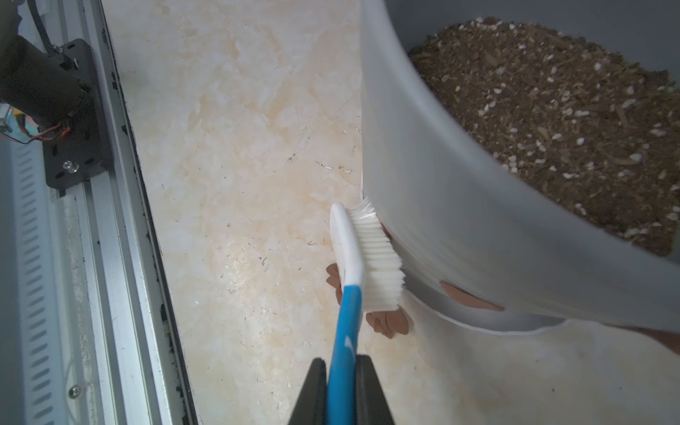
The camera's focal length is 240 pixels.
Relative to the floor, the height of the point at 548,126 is 97 millimeters.
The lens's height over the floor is 220 millimeters.
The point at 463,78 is 98 millimeters above the floor.
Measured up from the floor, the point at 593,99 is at 98 millimeters.
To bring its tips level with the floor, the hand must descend 115 millimeters.
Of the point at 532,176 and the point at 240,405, the point at 240,405 is lower.
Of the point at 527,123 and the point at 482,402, the point at 527,123 is higher.
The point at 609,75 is 98 millimeters above the floor.
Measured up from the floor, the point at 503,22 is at 100 millimeters.
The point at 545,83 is 98 millimeters above the floor.
